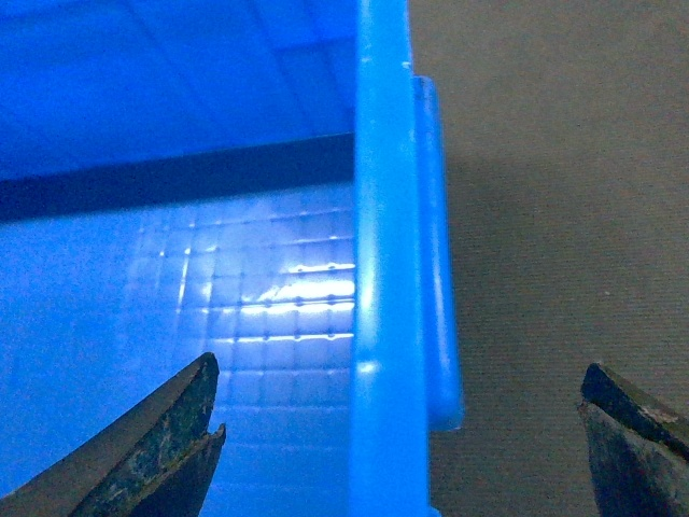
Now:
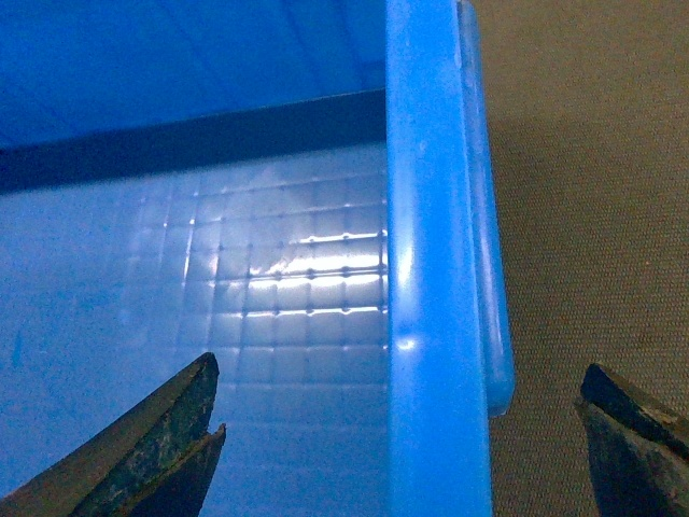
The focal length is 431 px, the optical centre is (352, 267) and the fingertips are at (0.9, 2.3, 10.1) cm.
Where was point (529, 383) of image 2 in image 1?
[499, 405]
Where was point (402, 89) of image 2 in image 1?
[367, 158]
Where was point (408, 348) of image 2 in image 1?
[366, 371]
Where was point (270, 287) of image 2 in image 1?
[260, 313]
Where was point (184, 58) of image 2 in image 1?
[183, 101]
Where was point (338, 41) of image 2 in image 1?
[326, 89]
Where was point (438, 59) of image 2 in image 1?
[396, 135]
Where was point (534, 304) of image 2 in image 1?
[505, 331]
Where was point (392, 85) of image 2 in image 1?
[360, 153]
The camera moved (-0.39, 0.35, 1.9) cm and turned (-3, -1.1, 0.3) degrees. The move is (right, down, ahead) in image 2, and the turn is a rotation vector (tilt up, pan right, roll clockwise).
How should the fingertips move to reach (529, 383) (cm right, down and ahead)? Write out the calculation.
Match in image 1: (499, 405)
Lens distortion: small
Corrected for the turn = (499, 405) rotated by (3, 1.1, -0.3) degrees = (507, 381)
Disparity in x = 507 − 529 = -22 px
Pixels from centre = 507 − 352 = 155 px
Depth = (focal length × move right − pixels from centre × move ahead) ÷ disparity = (431 × (-0.39) − 155 × 1.9) ÷ (-22) = (-168.09 − 294.5) ÷ (-22) = -462.59 ÷ (-22) = 21.0 cm
Right of the camera = (x − centre x) × depth ÷ focal length = (529 − 352) × 21.0 ÷ 431 = 8.6 cm
Down from the camera = (y − centre y) × depth ÷ focal length = (383 − 267) × 21.0 ÷ 431 = 5.7 cm
From the fingertips = (right, down, depth) − fingertips = (8.6, 5.7, 21.0) − (0.9, 2.3, 10.1) = (7.7, 3.4, 10.9) cm
Between the fingers? no
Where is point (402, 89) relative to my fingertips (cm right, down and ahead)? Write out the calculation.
Match in image 1: (367, 158)
Lens distortion: small
Corrected for the turn = (367, 158) rotated by (3, 1.1, -0.3) degrees = (375, 133)
Disparity in y = 133 − 89 = 44 px
Pixels from centre = 133 − 267 = -134 px
Depth = (focal length × move down − pixels from centre × move ahead) ÷ disparity = (431 × 0.35 − (-134) × 1.9) ÷ 44 = (150.85 − (-254.6)) ÷ 44 = 405.45 ÷ 44 = 9.2 cm
Right of the camera = (x − centre x) × depth ÷ focal length = (402 − 352) × 9.2 ÷ 431 = 1.1 cm
Down from the camera = (y − centre y) × depth ÷ focal length = (89 − 267) × 9.2 ÷ 431 = -3.8 cm
From the fingertips = (right, down, depth) − fingertips = (1.1, -3.8, 9.2) − (0.9, 2.3, 10.1) = (0.2, -6.1, -0.9) cm
Between the fingers? no
